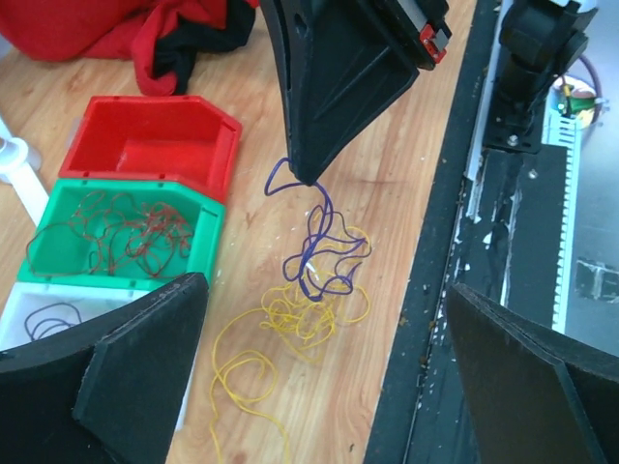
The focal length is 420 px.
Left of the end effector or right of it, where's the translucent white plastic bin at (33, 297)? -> Left, judging by the image.
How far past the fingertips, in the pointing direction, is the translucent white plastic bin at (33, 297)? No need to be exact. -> The translucent white plastic bin at (33, 297) is 5 in ahead.
